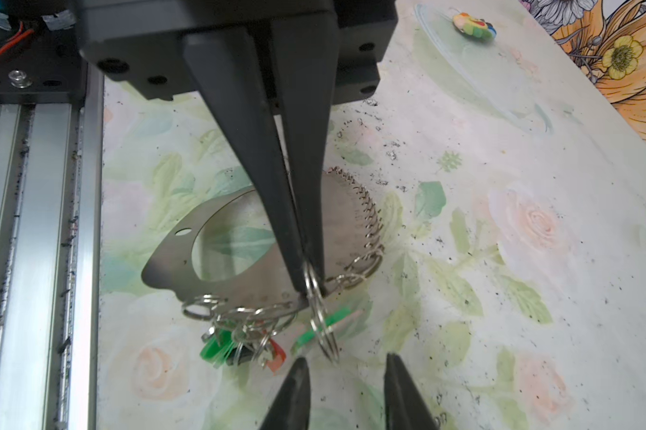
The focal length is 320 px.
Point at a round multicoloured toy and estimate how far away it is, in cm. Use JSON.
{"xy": [474, 27], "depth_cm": 48.5}
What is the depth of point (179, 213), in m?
0.229
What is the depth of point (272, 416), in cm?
6.7
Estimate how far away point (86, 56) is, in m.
0.087
